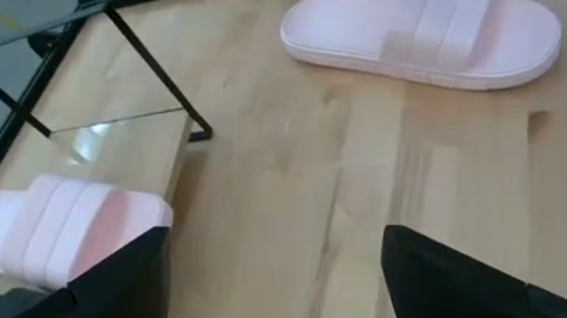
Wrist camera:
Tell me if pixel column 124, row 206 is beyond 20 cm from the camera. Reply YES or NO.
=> YES.
